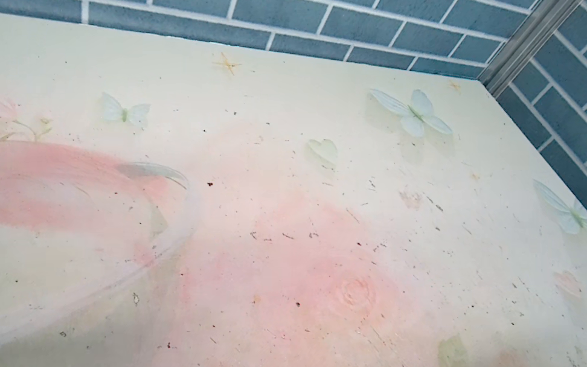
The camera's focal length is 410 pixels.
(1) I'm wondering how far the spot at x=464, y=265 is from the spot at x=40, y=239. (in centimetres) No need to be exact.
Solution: 37 cm.
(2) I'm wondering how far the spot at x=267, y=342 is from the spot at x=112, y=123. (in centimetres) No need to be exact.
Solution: 21 cm.
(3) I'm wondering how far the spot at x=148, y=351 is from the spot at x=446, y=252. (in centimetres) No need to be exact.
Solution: 31 cm.
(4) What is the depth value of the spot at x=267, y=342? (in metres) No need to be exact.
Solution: 0.26 m.
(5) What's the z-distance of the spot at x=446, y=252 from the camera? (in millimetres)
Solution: 418 mm.
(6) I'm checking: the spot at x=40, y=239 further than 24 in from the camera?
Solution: Nope.
